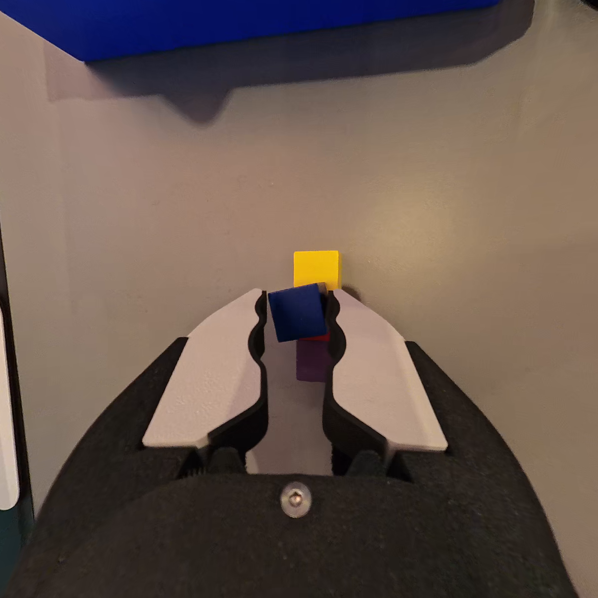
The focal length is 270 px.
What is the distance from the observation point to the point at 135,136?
0.198m

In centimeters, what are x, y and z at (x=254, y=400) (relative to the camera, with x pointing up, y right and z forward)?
(-2.7, -1.2, 7.1)

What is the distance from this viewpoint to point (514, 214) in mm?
149

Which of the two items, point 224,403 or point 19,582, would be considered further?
point 224,403

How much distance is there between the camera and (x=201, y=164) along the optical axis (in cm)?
18.8

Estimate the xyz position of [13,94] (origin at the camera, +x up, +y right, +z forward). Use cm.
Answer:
(15.9, -22.3, 21.8)

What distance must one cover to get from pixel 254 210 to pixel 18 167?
0.208 m

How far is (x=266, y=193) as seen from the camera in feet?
0.589

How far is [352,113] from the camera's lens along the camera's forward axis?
0.163 meters

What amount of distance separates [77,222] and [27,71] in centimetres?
11.7

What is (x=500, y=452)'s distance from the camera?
6.0 centimetres

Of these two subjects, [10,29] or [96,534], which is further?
[10,29]

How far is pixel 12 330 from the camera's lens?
244mm

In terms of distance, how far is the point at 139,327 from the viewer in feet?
0.696

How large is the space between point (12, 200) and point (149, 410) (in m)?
0.280

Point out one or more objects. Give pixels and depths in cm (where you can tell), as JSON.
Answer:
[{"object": "yellow cube", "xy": [316, 270], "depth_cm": 15.2}, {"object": "red cube", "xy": [320, 338]}, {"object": "purple cube", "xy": [312, 365], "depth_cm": 15.6}, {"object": "blue bin", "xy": [256, 17], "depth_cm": 15.3}, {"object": "blue cube", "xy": [298, 312], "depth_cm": 13.1}]

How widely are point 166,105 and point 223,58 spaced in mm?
49

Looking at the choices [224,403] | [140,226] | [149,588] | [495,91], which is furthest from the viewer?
[140,226]
